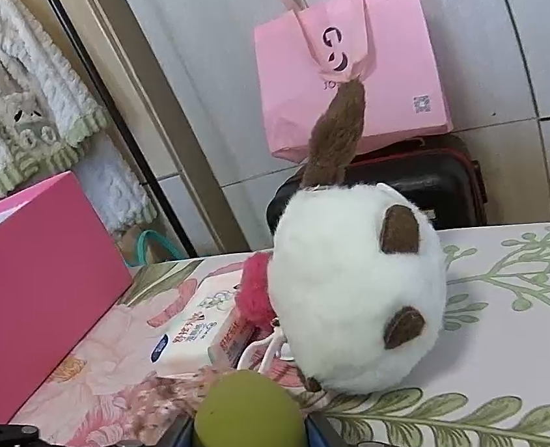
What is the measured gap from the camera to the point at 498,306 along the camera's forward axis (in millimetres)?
212

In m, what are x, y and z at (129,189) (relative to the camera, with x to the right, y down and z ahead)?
(-0.396, -0.103, 1.300)

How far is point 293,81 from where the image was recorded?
821mm

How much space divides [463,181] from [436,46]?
0.27 m

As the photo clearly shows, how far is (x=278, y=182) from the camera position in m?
1.06

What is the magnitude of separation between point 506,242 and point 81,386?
10.90 inches

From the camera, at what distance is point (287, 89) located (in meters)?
0.83

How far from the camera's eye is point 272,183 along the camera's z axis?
3.508 ft

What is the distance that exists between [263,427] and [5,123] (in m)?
1.13

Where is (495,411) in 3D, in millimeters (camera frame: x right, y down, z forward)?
(85, 67, 160)

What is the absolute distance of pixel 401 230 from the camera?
17.2 centimetres

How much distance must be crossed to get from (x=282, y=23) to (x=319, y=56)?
0.340 feet

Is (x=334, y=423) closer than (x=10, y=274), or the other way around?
(x=334, y=423)

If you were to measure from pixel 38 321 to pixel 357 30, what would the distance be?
660 millimetres

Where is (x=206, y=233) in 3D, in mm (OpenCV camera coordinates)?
(-190, 28, 1351)

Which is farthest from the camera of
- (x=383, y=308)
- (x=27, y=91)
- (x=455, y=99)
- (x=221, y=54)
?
(x=27, y=91)

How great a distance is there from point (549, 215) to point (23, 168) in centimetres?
113.5

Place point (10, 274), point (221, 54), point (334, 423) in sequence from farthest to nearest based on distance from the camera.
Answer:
point (221, 54) → point (10, 274) → point (334, 423)

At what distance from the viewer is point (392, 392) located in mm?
190

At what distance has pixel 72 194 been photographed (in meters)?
0.36

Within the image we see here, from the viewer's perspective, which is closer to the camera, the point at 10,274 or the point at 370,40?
the point at 10,274

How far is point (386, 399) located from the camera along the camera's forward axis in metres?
0.19

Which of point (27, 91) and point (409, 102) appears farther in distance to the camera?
point (27, 91)
